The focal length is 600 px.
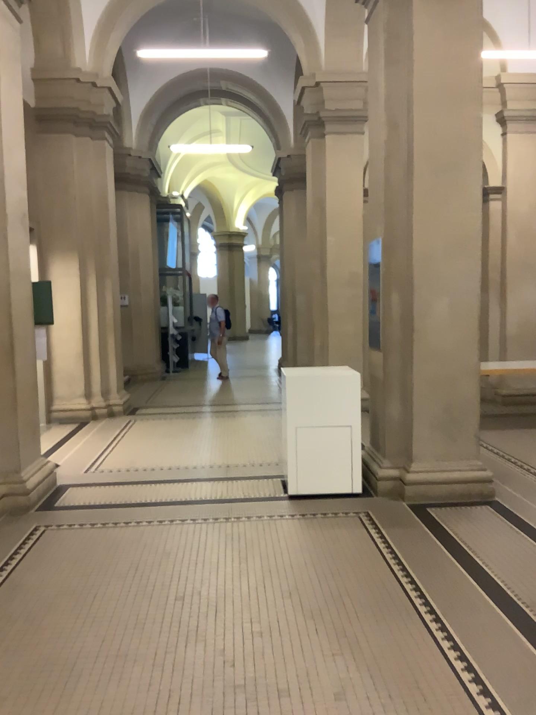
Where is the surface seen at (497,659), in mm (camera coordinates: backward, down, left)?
(-2586, 1336, -993)

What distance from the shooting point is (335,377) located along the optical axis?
189 inches

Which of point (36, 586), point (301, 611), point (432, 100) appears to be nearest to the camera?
point (301, 611)

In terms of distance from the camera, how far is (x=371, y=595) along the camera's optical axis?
318cm

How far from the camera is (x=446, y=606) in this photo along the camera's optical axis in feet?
9.98

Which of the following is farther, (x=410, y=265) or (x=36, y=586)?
(x=410, y=265)

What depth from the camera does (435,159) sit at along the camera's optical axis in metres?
4.57

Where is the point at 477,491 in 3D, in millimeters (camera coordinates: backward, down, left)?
(-4668, 1105, -1641)

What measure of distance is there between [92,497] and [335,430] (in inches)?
78.9

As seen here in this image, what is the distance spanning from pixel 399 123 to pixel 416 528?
3.07 m

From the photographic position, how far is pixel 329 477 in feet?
15.6

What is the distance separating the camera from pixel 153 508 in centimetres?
455

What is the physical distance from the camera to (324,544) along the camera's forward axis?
385 cm

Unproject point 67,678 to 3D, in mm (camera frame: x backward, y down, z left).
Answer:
(-2518, 1383, 840)

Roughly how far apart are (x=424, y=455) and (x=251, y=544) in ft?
5.56

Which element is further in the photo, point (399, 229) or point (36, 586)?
point (399, 229)

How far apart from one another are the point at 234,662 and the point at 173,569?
997mm

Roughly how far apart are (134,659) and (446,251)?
351cm

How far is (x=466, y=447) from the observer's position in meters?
4.76

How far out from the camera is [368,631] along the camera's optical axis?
9.28 feet

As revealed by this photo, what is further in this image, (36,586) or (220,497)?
(220,497)

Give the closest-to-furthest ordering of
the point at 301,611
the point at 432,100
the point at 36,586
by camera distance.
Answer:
the point at 301,611, the point at 36,586, the point at 432,100

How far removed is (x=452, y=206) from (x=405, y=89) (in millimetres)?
978
